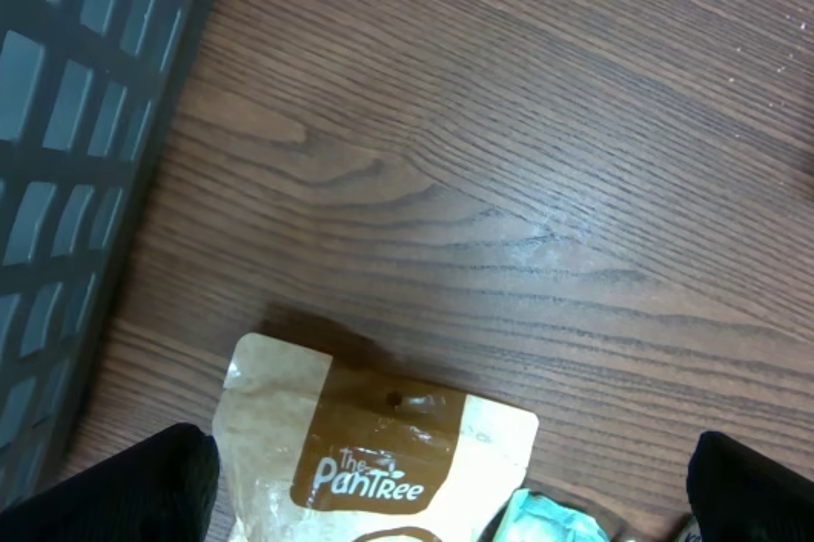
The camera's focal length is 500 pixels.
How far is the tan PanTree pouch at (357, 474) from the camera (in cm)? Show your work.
Physical size ≈ 14.1 cm
Endpoints: (214, 434), (495, 513)
Apparent size = √((495 - 214)² + (513 - 434)²) = 292 px
Distance from the camera = focal length · physical size / apparent size = 500 · 14.1 / 292 = 24.1 cm
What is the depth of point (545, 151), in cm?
25.0
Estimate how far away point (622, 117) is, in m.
0.251
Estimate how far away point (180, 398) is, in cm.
25.2
